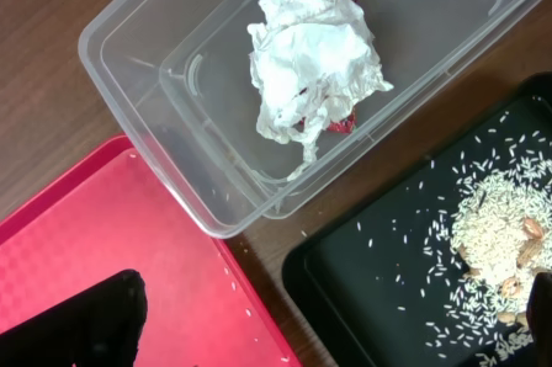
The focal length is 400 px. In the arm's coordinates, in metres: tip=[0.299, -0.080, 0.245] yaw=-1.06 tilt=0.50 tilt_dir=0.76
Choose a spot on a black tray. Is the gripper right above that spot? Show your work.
Black tray: pixel (346, 293)
Where the gripper would land: (377, 200)
Error right in the picture: about -0.026 m
Error up in the picture: about -0.082 m
Picture right, in the arm's axes = (cos(yaw), sin(yaw)) = (cos(-1.06), sin(-1.06)) = (0.489, -0.872)
Picture up, in the arm's axes = (-sin(yaw), cos(yaw)) = (0.872, 0.489)
Move = error right * picture right + error up * picture up = -0.026 * (0.489, -0.872) + (-0.082) * (0.872, 0.489) = (-0.084, -0.017) m
Goal = tip + move = (0.299, -0.080) + (-0.084, -0.017) = (0.215, -0.097) m
Length of the move = sqrt((-0.084)^2 + (-0.017)^2) = 0.086 m
Lined up (within 0.02 m)? 0.086 >= 0.02, so no
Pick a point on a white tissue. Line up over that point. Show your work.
White tissue: pixel (313, 57)
Where the gripper would land: (377, 200)
Error right in the picture: about -0.048 m
Error up in the picture: about 0.115 m
Picture right, in the arm's axes = (cos(yaw), sin(yaw)) = (cos(-1.06), sin(-1.06)) = (0.489, -0.872)
Picture up, in the arm's axes = (-sin(yaw), cos(yaw)) = (0.872, 0.489)
Move = error right * picture right + error up * picture up = -0.048 * (0.489, -0.872) + 0.115 * (0.872, 0.489) = (0.077, 0.098) m
Goal = tip + move = (0.299, -0.080) + (0.077, 0.098) = (0.376, 0.018) m
Length of the move = sqrt(0.077^2 + 0.098^2) = 0.125 m
Lined up to begin with (within 0.02 m)? 0.125 >= 0.02, so no
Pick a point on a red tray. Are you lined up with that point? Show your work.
Red tray: pixel (102, 224)
Where the gripper would land: (377, 200)
Error right in the picture: about -0.266 m
Error up in the picture: about -0.030 m
Picture right, in the arm's axes = (cos(yaw), sin(yaw)) = (cos(-1.06), sin(-1.06)) = (0.489, -0.872)
Picture up, in the arm's axes = (-sin(yaw), cos(yaw)) = (0.872, 0.489)
Move = error right * picture right + error up * picture up = -0.266 * (0.489, -0.872) + (-0.030) * (0.872, 0.489) = (-0.156, 0.217) m
Goal = tip + move = (0.299, -0.080) + (-0.156, 0.217) = (0.143, 0.137) m
Length of the move = sqrt((-0.156)^2 + 0.217^2) = 0.267 m
Lined up (within 0.02 m)? 0.267 >= 0.02, so no
